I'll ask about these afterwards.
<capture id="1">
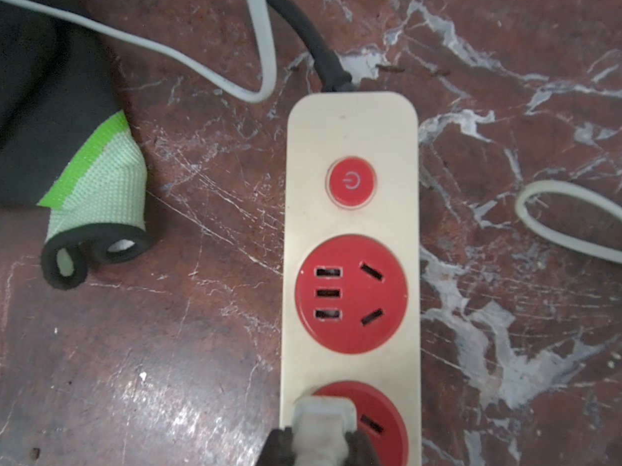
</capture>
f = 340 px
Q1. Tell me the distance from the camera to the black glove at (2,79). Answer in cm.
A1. 14.5cm

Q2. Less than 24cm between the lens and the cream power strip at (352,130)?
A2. yes

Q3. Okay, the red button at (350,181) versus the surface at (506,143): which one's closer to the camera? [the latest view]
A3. the red button at (350,181)

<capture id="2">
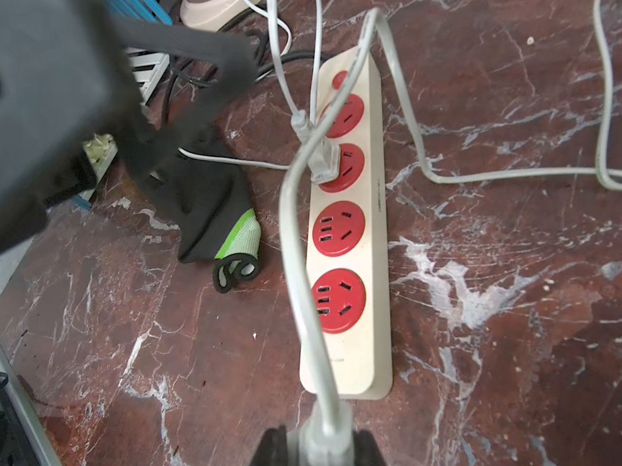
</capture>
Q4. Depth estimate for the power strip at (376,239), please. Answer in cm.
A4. 21.0cm

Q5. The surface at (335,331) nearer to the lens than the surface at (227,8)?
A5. yes

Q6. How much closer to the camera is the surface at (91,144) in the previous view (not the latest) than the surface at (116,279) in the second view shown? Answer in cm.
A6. 23.9cm

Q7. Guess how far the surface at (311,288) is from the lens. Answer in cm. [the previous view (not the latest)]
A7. 11.1cm

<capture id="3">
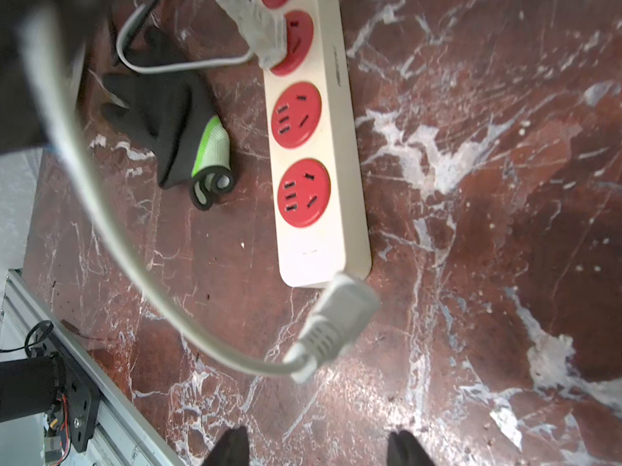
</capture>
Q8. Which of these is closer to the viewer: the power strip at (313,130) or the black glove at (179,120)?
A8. the power strip

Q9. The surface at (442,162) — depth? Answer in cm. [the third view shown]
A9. 17.8cm

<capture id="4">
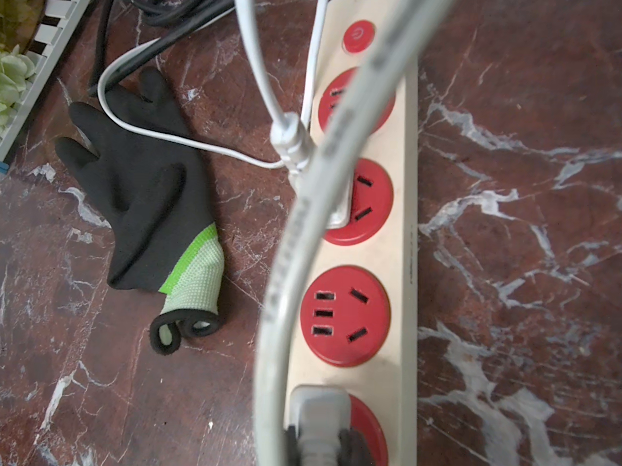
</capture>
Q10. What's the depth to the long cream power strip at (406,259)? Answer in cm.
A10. 13.4cm

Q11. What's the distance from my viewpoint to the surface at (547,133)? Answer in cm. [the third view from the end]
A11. 20.5cm

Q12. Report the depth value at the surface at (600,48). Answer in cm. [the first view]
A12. 14.6cm

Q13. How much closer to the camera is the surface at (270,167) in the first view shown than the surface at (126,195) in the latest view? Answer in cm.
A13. 9.9cm

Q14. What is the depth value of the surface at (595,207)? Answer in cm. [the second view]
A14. 17.6cm

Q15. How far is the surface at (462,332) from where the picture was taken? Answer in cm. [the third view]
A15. 16.2cm

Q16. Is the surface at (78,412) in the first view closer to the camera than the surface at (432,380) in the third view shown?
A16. yes

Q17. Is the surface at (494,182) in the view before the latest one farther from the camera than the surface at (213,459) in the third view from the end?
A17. no

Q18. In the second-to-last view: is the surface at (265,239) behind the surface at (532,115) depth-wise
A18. yes

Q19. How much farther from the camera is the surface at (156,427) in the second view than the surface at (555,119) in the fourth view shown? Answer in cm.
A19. 12.0cm

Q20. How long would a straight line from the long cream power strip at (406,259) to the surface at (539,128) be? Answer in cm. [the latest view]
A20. 8.2cm

